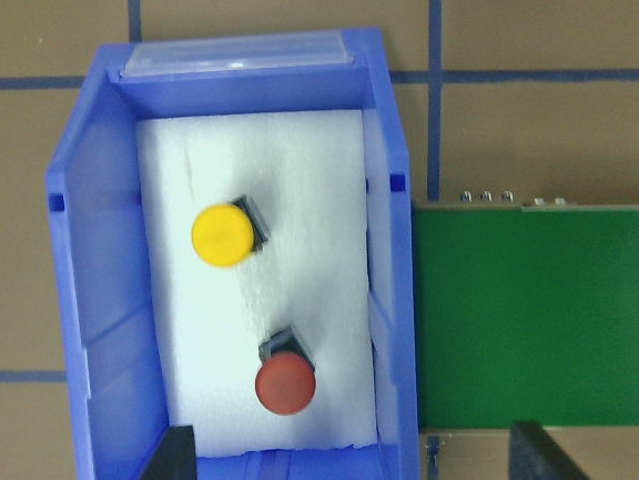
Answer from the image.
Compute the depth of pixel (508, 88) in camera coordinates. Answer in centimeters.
About 37.3 cm.
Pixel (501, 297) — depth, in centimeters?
About 32.7 cm.
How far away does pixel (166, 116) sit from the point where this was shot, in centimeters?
About 35.1 cm.
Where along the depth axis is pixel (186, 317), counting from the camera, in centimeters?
About 35.3 cm.
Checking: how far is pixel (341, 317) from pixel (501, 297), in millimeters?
About 107 mm.
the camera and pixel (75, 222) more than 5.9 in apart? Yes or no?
Yes.
